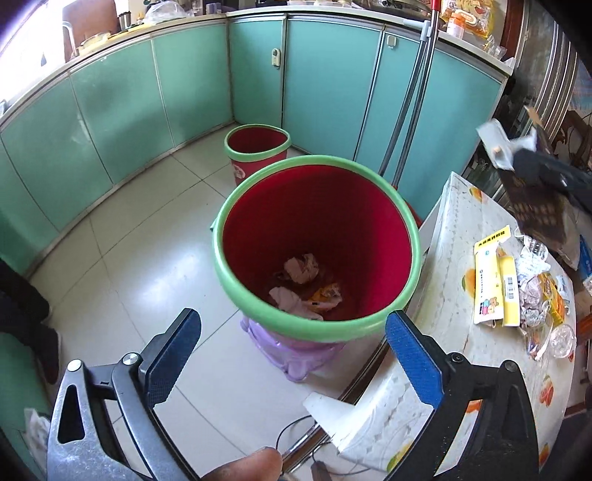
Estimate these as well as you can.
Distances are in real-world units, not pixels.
Prompt: Distance, the spot at pixel (431, 76) to the spot at pixel (140, 196)? Tell me briefly.
Response: I get 1292 millimeters.

Prompt: The spot at pixel (316, 352) nearer to the lens than the spot at pixel (201, 230)? Return a boolean.
Response: true

Prompt: farther from camera: the spot at pixel (288, 106) than the spot at pixel (374, 191)? Return a boolean.
Response: true

Prompt: Estimate the camera's range to the spot at pixel (140, 196). Tell me briefly.
Response: 916 millimeters, roughly.

Prompt: does the camera sit more than 200 millimeters from the spot at pixel (431, 76)
Return a boolean.
Response: true

Prompt: Kindly provide the distance between the spot at pixel (208, 426) and the spot at pixel (316, 352). Tell me briefly.
Response: Somewhere around 421 millimeters.

Prompt: From where this photo was taken, how far away is the spot at pixel (208, 426)? Tell me briefly.
Response: It's 453 millimeters away.

